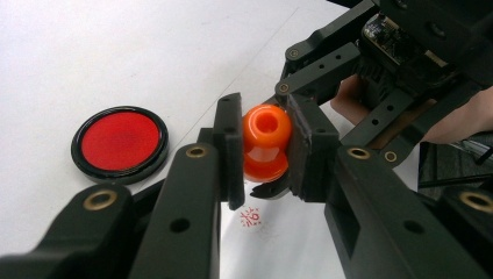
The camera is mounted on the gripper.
[request] If the red disc shifted slightly right in the frame, would the horizontal distance between the red disc and the orange bead at 265,120 shrink?
[reply] yes
[request] If you cut out the orange bead at 265,120 and the red disc and pasted them in a row reversing their left-to-right order, which would be leftmost, the orange bead at 265,120 or the red disc?
[reply] the orange bead
[request] In the OpenGL convention, where the camera looks down the negative z axis, which object has the more negative z value, the orange bead at 265,120 or the red disc?
[reply] the red disc
